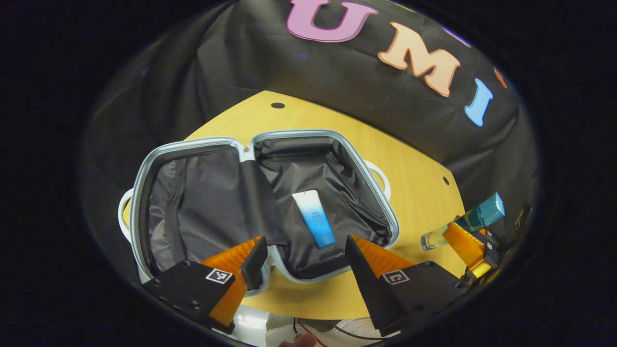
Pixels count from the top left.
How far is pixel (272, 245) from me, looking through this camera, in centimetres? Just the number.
17.5
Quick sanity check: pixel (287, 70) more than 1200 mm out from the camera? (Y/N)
N
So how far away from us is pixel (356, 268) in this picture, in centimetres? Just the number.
9.3
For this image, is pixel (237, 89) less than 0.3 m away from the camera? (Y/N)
N
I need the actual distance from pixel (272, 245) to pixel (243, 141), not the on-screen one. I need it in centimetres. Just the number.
31.6
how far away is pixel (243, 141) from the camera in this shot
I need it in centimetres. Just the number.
37.6
